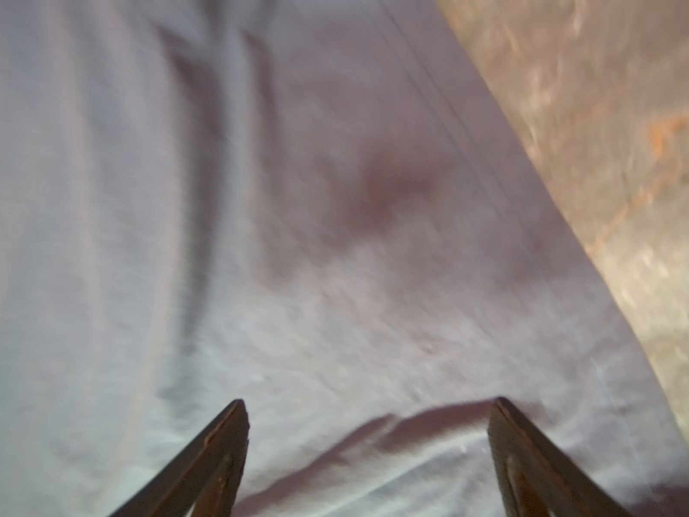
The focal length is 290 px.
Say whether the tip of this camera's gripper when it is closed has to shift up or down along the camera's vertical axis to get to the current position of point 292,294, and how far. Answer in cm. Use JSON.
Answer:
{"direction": "up", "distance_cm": 3.2}

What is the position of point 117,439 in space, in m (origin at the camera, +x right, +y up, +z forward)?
(-0.142, -0.106, 0.194)

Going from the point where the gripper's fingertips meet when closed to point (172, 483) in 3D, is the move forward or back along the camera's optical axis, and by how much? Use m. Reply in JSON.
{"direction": "back", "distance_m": 0.030}

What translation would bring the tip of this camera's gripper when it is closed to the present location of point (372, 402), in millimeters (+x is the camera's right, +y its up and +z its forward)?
(8, -22, 60)

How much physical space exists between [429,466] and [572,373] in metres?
0.086

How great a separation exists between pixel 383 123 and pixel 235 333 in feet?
0.419

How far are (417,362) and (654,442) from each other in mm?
117

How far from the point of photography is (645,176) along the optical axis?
11.4 centimetres

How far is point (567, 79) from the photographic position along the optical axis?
0.115 meters

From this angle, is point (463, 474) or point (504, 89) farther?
point (463, 474)

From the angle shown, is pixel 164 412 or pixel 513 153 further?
pixel 164 412

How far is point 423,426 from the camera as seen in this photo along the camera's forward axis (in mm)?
152

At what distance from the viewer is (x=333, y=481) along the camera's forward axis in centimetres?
16.8

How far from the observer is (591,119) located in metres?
0.115

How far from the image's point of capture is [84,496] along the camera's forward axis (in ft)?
0.688

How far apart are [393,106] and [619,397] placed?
0.167 meters

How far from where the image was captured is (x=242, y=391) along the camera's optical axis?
169 mm

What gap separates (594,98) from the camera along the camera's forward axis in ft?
0.374

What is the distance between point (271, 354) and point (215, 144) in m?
0.106

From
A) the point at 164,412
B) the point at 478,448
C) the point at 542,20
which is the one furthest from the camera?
the point at 164,412

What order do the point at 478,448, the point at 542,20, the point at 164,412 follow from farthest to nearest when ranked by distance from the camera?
the point at 164,412 → the point at 478,448 → the point at 542,20

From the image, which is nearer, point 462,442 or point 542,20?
point 542,20

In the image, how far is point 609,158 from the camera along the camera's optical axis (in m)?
0.116

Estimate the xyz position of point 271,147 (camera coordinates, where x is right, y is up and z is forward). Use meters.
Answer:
(-0.035, 0.051, 0.145)

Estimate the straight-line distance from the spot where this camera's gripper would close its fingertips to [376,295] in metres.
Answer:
0.061

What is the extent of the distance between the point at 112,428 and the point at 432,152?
0.799 feet

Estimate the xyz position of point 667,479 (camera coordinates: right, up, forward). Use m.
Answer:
(0.157, -0.100, 0.130)
